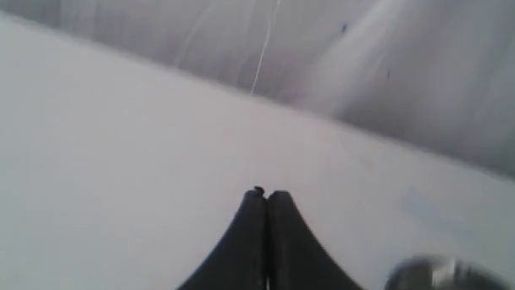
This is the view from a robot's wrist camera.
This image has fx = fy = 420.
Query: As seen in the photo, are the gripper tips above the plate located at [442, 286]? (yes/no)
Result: yes
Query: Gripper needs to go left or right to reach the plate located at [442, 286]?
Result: right
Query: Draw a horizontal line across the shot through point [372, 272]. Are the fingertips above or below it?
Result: above
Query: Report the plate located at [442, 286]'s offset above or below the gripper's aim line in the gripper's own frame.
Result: 11.0 in down
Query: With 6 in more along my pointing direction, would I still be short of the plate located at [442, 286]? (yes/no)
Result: yes
